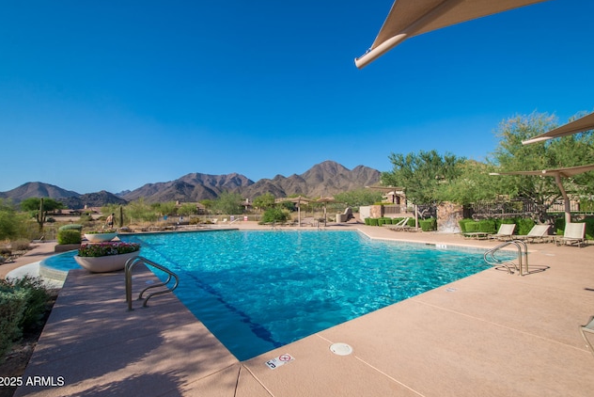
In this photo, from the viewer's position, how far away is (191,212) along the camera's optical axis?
44.5 meters

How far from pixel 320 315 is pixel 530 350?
300 centimetres

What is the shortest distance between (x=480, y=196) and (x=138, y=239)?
1898 cm

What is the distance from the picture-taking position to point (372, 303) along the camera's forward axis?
17.3ft

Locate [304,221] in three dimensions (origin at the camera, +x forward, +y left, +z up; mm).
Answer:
(25949, -677, -2322)

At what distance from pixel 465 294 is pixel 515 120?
39.2 feet

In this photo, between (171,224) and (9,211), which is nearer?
(9,211)

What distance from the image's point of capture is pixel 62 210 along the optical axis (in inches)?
2426

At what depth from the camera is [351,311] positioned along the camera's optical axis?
4.95 m

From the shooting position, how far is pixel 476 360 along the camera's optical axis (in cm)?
232

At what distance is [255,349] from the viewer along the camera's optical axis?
370 cm

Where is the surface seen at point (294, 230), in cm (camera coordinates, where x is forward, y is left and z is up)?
(1960, 19, -246)

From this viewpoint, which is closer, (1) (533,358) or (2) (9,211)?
(1) (533,358)

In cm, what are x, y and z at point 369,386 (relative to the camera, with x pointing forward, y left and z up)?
(195, -54, -140)

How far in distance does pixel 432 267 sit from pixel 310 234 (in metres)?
9.95

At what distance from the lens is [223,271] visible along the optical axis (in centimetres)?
814

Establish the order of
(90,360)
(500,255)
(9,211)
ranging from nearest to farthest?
(90,360), (500,255), (9,211)

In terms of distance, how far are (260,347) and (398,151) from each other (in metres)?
20.0

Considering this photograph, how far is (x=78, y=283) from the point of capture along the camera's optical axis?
524cm

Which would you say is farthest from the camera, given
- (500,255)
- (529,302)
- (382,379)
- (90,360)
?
(500,255)

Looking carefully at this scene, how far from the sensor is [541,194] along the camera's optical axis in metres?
11.3

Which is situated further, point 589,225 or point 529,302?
point 589,225

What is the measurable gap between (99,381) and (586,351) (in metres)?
4.32
